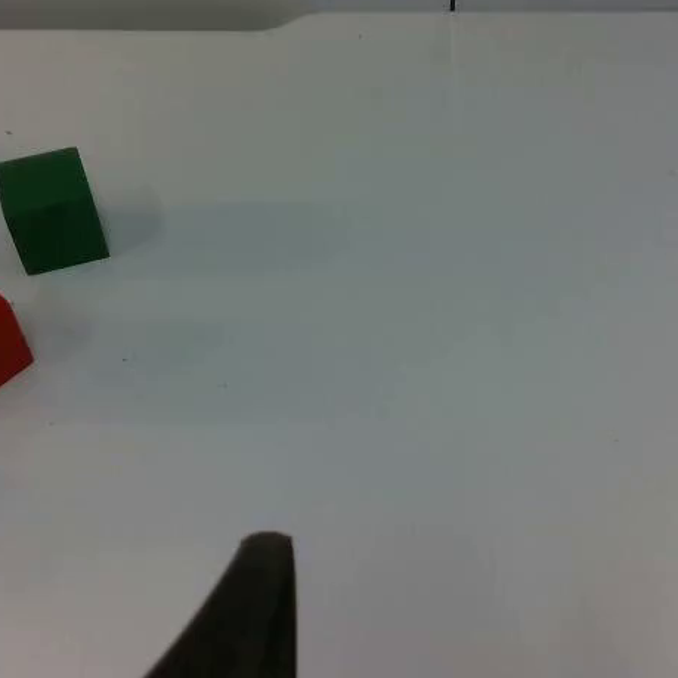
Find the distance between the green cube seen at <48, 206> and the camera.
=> 50.8 cm
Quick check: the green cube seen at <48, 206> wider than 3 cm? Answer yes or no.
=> yes
